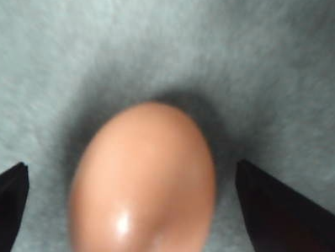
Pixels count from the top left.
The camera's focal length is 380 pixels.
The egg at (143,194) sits 17 millimetres from the gripper's fingertips.
